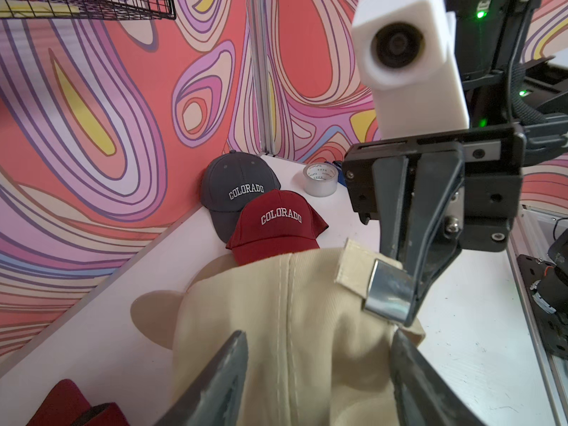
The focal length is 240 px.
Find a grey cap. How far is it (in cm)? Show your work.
Location: (240, 176)
Edge pixels: (209, 211), (262, 159)
Apparent span = √((262 − 209)² + (211 − 159)²) = 74 px
Physical span ≈ 16.9 cm
Depth = focal length × physical span / apparent span = 240 × 16.9 / 74 = 54.8 cm
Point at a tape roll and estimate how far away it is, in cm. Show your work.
Location: (320, 173)
Edge pixels: (305, 179), (337, 179)
Apparent span = 337 − 305 = 32 px
Physical span ≈ 8.6 cm
Depth = focal length × physical span / apparent span = 240 × 8.6 / 32 = 64.5 cm
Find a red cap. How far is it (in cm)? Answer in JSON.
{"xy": [280, 225], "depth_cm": 43.9}
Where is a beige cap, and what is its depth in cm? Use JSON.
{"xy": [318, 375], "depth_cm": 9.5}
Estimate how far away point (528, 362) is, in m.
0.361
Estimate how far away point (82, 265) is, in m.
0.420
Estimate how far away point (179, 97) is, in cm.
52.2
